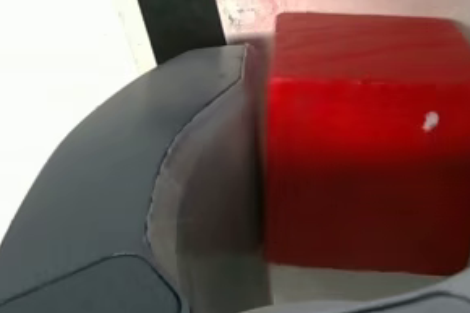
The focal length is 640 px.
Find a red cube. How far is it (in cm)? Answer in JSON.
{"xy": [375, 141], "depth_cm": 10.9}
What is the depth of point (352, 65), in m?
0.113
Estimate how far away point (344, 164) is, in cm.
11.2
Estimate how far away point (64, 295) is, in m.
0.071
